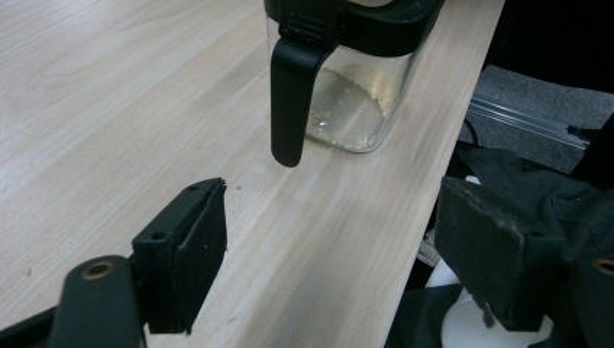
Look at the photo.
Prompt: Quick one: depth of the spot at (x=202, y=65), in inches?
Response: ~9 in

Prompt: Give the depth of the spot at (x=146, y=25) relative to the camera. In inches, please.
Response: ~10 in

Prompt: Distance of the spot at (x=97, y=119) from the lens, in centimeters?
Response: ~19 cm

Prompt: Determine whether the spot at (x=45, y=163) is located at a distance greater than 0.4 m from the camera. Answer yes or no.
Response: no

